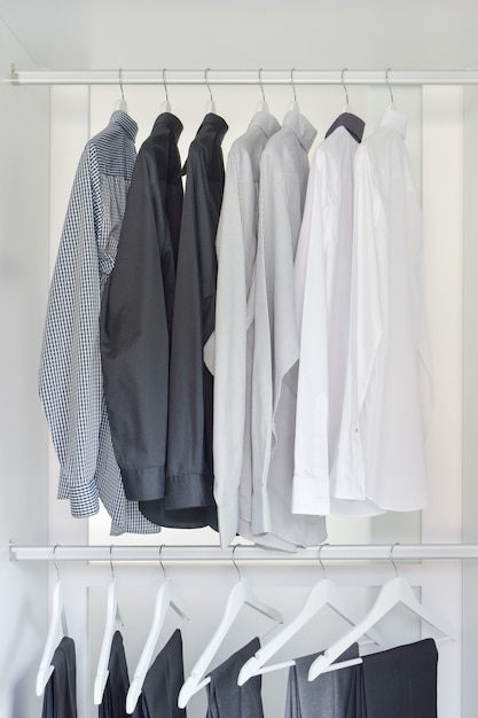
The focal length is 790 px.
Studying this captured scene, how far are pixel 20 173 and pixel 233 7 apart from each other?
743 millimetres

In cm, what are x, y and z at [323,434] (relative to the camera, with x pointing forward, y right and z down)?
(148, 16, 14)

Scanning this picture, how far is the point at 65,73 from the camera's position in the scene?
68.8 inches

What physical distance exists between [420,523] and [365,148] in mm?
1038

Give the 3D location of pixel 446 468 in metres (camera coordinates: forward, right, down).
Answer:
(2.09, 0.55, 0.29)

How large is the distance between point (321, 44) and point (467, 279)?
741 millimetres

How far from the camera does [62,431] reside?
62.2 inches

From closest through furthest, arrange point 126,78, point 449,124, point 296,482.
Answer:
point 296,482 < point 126,78 < point 449,124

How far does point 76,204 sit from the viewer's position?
1602mm

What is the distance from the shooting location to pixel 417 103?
2098mm

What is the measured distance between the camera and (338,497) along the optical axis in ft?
4.91

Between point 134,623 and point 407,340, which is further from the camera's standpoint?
point 134,623

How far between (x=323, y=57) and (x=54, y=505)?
1397 mm

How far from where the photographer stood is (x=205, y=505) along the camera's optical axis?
1489mm

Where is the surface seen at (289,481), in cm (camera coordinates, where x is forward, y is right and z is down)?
(157, 10, 24)

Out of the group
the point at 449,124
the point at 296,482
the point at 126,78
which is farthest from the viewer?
the point at 449,124

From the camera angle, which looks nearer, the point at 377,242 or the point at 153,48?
the point at 377,242

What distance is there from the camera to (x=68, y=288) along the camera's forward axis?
5.27ft

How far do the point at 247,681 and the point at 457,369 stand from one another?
37.8 inches

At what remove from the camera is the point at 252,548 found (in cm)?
188

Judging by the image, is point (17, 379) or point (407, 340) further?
point (17, 379)

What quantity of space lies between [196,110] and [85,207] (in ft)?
2.27

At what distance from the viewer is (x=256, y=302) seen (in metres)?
1.52
